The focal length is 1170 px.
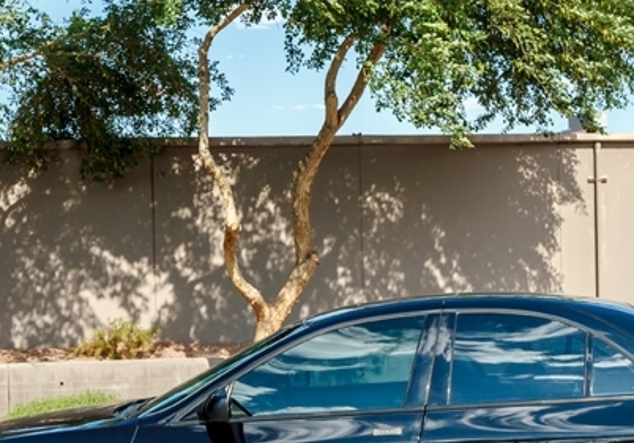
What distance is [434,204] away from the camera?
16.9m

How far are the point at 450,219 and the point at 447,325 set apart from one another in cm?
1151

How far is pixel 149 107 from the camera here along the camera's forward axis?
1528 centimetres

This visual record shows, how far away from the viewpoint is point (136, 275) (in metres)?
16.6

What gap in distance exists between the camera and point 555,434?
5.10 metres

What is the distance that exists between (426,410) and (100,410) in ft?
5.94

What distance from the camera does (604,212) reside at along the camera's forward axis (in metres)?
17.1

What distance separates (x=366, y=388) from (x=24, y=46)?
27.4ft

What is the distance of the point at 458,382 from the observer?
533 centimetres

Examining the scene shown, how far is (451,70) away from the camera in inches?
449

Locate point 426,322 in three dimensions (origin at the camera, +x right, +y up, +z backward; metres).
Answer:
(0.52, -0.48, -5.54)

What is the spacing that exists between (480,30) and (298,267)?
11.7 ft

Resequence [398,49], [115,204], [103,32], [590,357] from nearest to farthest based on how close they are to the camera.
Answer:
[590,357] → [398,49] → [103,32] → [115,204]

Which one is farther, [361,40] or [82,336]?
[82,336]

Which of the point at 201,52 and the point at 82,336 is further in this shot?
the point at 82,336

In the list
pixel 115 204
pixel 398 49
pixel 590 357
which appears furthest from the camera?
pixel 115 204

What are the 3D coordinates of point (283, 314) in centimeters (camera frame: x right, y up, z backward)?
(-41, -112, -1412)

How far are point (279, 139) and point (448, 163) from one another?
8.07 ft

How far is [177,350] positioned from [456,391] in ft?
35.4

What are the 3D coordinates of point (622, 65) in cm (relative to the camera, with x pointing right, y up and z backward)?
(360, 185, -1368)

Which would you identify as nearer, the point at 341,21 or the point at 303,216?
the point at 341,21

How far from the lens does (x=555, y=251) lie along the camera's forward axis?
17034 mm

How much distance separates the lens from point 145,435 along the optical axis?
5.49 m
